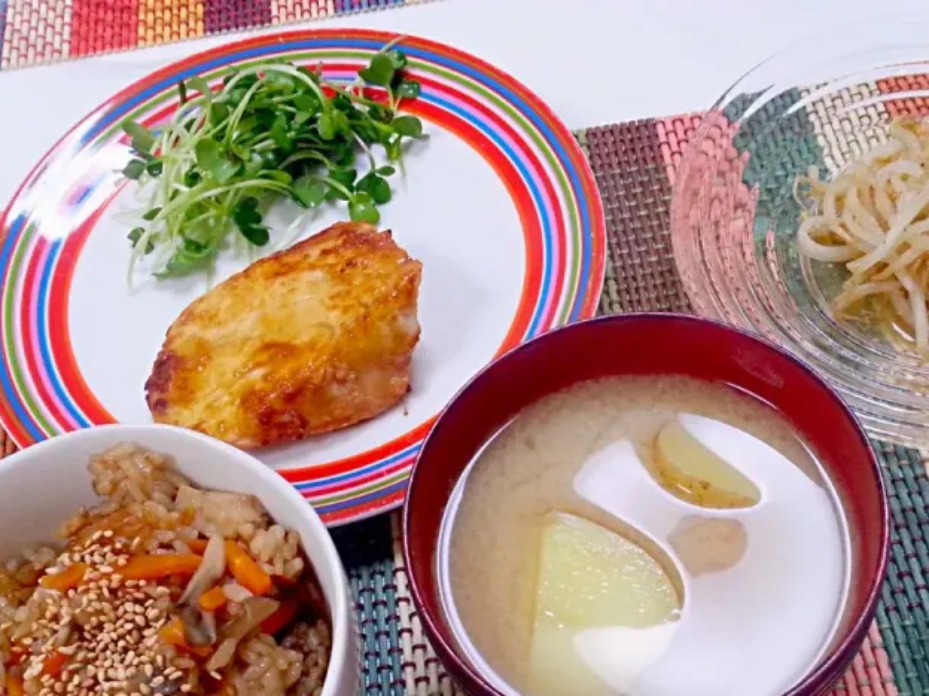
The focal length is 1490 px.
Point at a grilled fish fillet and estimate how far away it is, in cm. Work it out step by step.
Location: (295, 342)
Opposite edges: (152, 414), (420, 271)
Span in pixels = √((420 − 152)² + (414 − 271)²) = 304 px
Real span ≈ 8.5 cm
Depth = focal length × real span ÷ span in pixels = 1490 × 8.5 ÷ 304 = 41.7 cm
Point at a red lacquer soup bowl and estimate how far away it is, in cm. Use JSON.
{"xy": [651, 359], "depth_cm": 37.8}
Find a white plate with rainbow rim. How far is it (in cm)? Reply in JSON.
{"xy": [439, 211], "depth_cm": 46.1}
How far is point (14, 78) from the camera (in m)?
0.522
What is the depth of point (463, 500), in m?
0.368
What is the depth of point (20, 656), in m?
0.349
